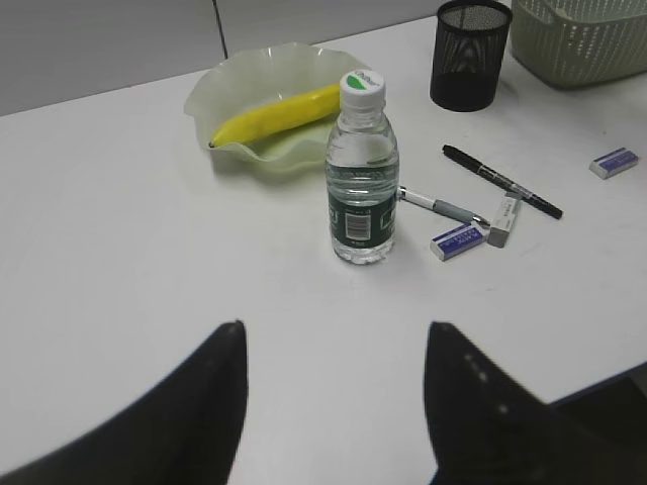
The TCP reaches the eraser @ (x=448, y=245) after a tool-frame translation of 106 mm right, 100 mm down and 308 mm forward.
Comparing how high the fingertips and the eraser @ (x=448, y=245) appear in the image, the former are lower.
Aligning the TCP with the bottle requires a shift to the right.
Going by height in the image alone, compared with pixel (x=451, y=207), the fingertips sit lower.
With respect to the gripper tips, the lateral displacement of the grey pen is 108 mm right.
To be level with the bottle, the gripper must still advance 257 mm.
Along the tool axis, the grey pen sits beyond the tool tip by 354 mm.
